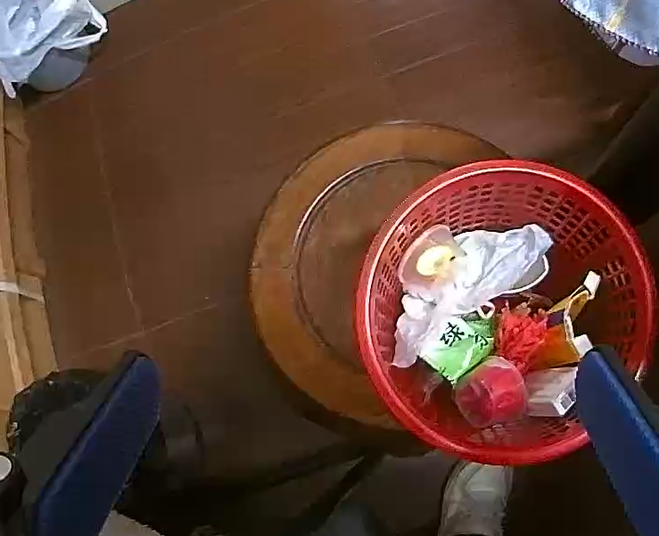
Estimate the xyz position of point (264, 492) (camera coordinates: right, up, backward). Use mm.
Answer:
(-116, -389, -890)

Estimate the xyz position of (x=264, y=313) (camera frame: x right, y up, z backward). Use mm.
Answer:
(-66, -46, -553)

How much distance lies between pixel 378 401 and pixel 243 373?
46.8 cm

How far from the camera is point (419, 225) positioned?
1.301ft

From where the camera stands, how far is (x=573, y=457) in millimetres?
823

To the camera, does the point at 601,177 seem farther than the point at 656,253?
No

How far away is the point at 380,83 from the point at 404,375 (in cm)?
75.9

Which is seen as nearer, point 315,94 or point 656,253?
point 656,253

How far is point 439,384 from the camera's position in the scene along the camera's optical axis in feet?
1.36

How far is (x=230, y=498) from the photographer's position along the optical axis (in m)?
0.90

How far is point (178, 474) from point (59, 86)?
2.842 feet

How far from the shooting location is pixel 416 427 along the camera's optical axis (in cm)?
33.7

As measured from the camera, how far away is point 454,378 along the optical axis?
0.41 m

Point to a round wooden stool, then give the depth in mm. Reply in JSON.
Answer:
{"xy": [315, 258], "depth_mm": 559}

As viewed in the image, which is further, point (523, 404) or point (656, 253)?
point (656, 253)

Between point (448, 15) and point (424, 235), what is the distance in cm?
80.9

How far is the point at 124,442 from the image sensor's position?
0.313ft

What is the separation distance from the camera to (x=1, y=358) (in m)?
0.80
